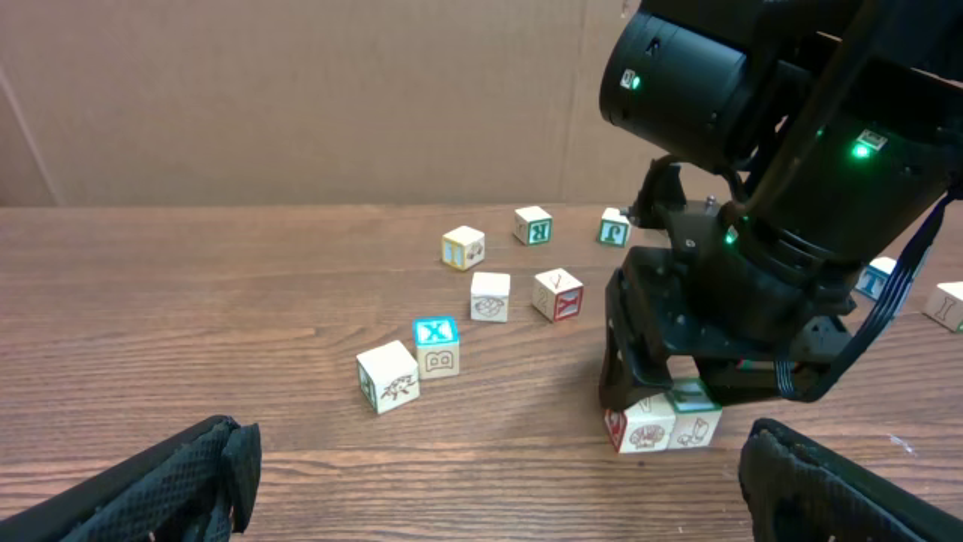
Before the grasp: does the pale cube @ 437,330 fit within a 5 cm grip aperture?
yep
Find the depth of the pale cube @ 437,330. Report lengths in cm. Tell me briefly.
Around 34.5 cm.
